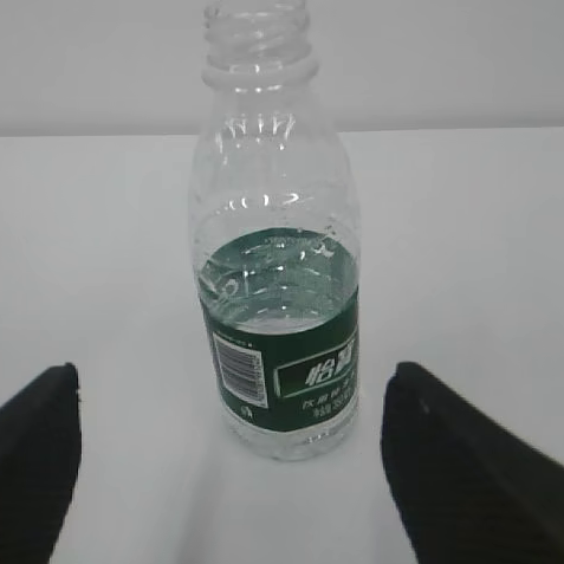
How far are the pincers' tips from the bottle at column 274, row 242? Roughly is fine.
7 cm.
